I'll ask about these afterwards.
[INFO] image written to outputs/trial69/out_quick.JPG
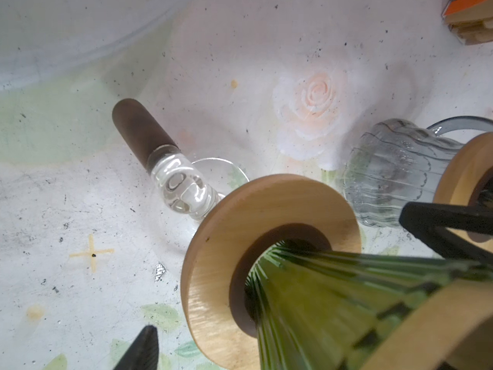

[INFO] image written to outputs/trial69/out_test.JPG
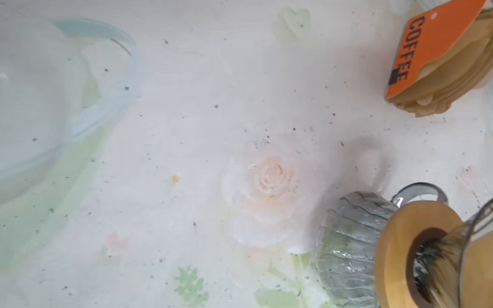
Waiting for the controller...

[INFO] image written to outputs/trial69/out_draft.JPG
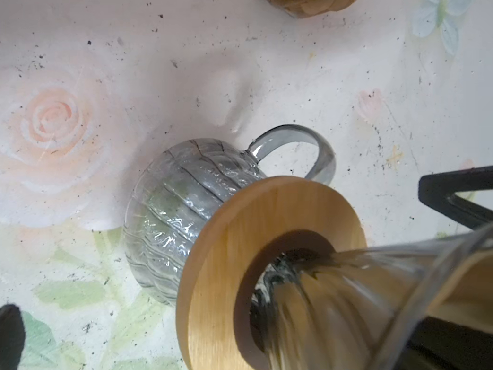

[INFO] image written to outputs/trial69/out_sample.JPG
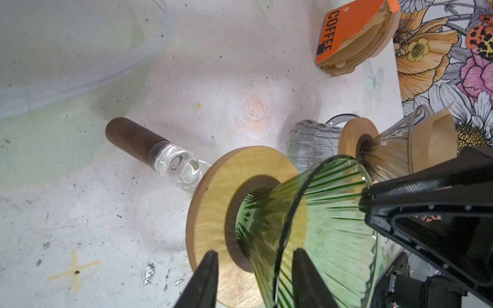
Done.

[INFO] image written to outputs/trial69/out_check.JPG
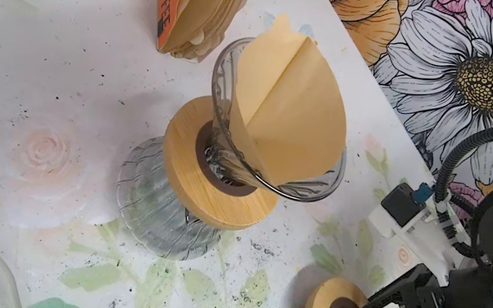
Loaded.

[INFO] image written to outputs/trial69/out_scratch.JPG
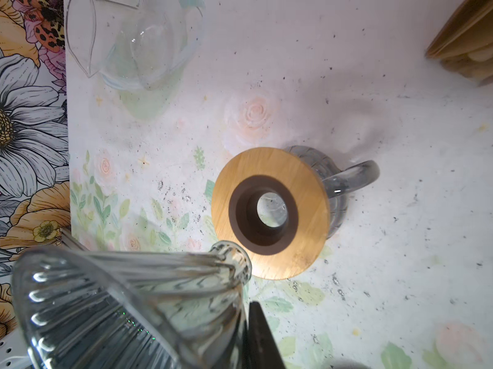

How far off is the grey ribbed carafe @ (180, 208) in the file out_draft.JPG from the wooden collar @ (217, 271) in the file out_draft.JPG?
roughly 5.6 cm
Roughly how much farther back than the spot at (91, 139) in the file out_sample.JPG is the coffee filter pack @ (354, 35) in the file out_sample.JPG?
roughly 14.7 cm
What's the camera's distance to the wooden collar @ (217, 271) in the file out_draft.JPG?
roughly 12.8 cm
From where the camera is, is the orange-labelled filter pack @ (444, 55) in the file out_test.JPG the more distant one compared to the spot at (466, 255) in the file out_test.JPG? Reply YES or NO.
YES
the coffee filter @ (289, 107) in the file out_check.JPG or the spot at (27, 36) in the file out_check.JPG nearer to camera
the coffee filter @ (289, 107) in the file out_check.JPG
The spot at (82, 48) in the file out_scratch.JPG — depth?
roughly 46.3 cm
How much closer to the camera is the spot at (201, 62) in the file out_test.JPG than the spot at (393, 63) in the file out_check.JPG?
43.9 cm
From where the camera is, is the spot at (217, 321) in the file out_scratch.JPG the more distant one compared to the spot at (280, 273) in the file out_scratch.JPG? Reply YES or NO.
NO
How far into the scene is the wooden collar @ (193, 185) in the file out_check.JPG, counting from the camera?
roughly 27.4 cm
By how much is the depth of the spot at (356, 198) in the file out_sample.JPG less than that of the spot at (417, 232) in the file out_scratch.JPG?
6.1 cm
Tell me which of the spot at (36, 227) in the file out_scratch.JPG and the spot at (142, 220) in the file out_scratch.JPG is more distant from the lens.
the spot at (36, 227) in the file out_scratch.JPG
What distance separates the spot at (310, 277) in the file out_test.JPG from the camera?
roughly 33.6 cm
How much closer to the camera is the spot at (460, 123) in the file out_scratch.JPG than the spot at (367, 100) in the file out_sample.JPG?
33.3 cm
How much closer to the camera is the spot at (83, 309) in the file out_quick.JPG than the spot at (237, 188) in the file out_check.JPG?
8.6 cm
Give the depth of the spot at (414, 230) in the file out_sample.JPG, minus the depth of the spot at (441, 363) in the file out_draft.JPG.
5.7 cm
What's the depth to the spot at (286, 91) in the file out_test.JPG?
roughly 34.8 cm
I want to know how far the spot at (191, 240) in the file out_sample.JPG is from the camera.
roughly 13.4 cm
